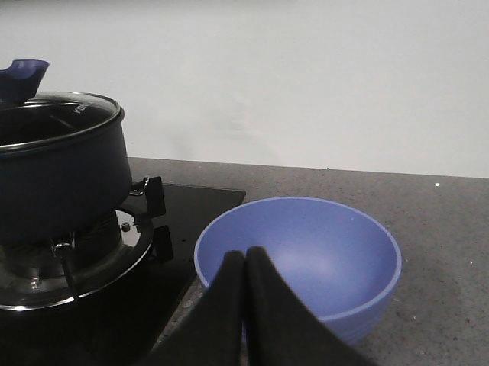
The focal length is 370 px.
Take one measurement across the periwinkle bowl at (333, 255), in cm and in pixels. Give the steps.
Physical size ≈ 14.9 cm
Edges: (213, 220), (392, 292)
Apparent size = √((392 − 213)² + (292 − 220)²) = 193 px
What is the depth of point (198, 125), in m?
0.62
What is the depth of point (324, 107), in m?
0.56
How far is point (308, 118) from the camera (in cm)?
57.3
